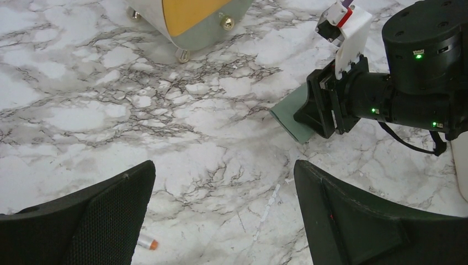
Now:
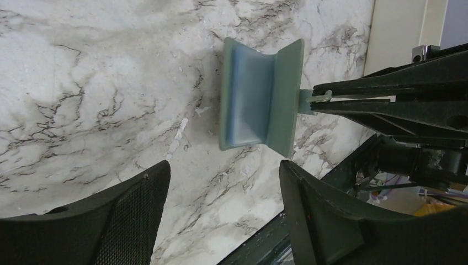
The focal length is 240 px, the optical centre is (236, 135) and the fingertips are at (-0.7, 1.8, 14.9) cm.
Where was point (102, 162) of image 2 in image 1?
[231, 204]
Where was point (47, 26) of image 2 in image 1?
[216, 139]
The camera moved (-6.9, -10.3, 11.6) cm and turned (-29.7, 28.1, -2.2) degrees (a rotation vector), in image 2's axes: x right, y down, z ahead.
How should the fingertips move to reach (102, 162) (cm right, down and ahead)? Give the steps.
In image 1: (231, 204)
Lens distortion: small
Without the rotation = (231, 204) rotated by (29.7, -28.1, 2.2) degrees = (99, 72)
Shift in y = 72 − 162 = -90 px
Pixels from centre = 72 − 135 = -63 px
Depth = (focal length × move down − pixels from centre × move ahead) ÷ shift = (240 × (-10.3) − (-63) × 11.6) ÷ (-90) = (-2472 − (-730.8)) ÷ (-90) = -1741.2 ÷ (-90) = 19.3 cm
Right of the camera = (x − centre x) × depth ÷ focal length = (102 − 236) × 19.3 ÷ 240 = -10.8 cm
Down from the camera = (y − centre y) × depth ÷ focal length = (162 − 135) × 19.3 ÷ 240 = 2.2 cm
Offset = (right, down, depth) − fingertips = (-10.8, 2.2, 19.3) − (-0.7, 1.8, 14.9) = (-10.1, 0.4, 4.4) cm
Would the fingertips close on that exact spot? no
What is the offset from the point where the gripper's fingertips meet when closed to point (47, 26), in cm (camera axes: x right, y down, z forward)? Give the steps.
In image 1: (216, 139)
Lens distortion: small
Without the rotation = (216, 139) rotated by (29.7, -28.1, 2.2) degrees = (65, -18)
Shift in y = -18 − 26 = -44 px
Pixels from centre = -18 − 135 = -153 px
Depth = (focal length × move down − pixels from centre × move ahead) ÷ shift = (240 × (-10.3) − (-153) × 11.6) ÷ (-44) = (-2472 − (-1774.8)) ÷ (-44) = -697.2 ÷ (-44) = 15.8 cm
Right of the camera ≈ -12.6 cm
Down from the camera ≈ -7.3 cm
Offset = (right, down, depth) − fingertips = (-12.6, -7.3, 15.8) − (-0.7, 1.8, 14.9) = (-11.9, -9.1, 0.9) cm
Would the fingertips close on that exact spot? no
